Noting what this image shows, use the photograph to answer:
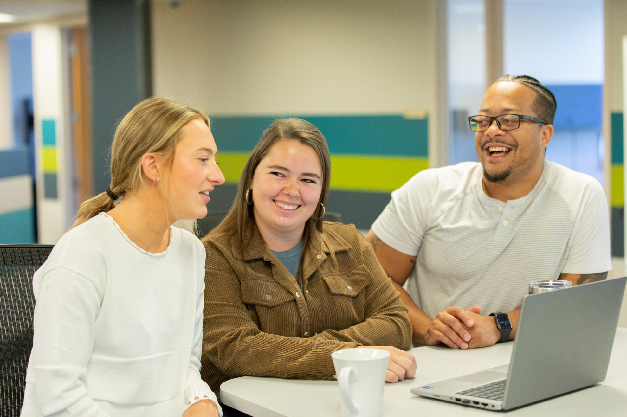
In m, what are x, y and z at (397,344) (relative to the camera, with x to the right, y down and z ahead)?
(0.22, 0.36, 1.57)

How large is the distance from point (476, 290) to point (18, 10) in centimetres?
579

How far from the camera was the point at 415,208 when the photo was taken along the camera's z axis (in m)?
2.13

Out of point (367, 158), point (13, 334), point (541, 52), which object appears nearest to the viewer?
point (13, 334)

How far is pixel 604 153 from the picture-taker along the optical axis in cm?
350

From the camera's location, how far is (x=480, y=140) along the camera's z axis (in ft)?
6.84

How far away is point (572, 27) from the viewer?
147 inches

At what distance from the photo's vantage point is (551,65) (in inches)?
152

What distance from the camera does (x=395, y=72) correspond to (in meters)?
4.41

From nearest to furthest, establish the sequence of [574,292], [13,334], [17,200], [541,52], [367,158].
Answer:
[574,292] < [13,334] < [541,52] < [367,158] < [17,200]

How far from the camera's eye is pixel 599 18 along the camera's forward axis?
11.8ft

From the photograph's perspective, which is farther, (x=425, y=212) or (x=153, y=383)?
(x=425, y=212)

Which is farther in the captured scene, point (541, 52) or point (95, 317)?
point (541, 52)

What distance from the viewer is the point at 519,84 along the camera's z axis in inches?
81.3

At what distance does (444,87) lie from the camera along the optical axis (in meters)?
4.28

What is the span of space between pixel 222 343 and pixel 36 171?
5835 mm

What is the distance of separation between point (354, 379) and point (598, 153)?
3119 mm

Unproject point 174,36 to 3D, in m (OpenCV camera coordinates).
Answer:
(-1.35, -1.67, 5.80)

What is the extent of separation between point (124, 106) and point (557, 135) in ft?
12.1

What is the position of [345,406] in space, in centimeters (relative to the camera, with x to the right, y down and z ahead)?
(6, 35, 106)

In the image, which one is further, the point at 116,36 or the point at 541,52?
the point at 116,36

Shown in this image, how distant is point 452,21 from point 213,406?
368cm

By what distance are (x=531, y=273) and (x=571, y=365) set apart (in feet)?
2.70
